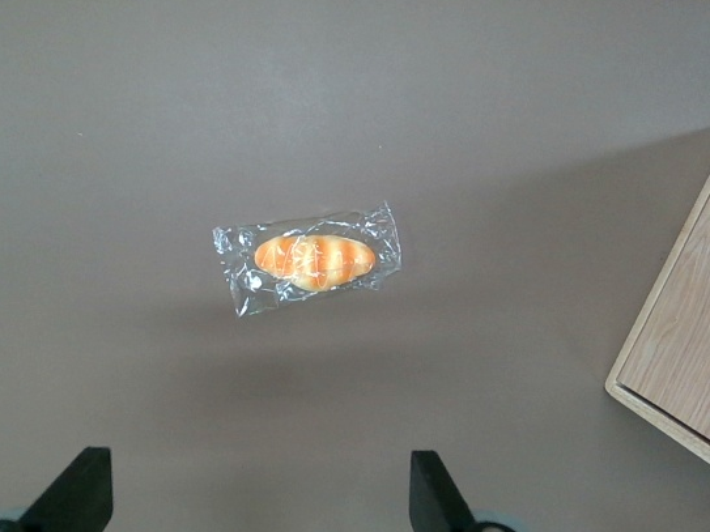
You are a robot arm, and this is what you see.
In the pointing direction, the distance still to close between the jaws and the orange pastry is 38 cm.
I need to move sideways to line up with the orange pastry, and the move is 5 cm to the right.
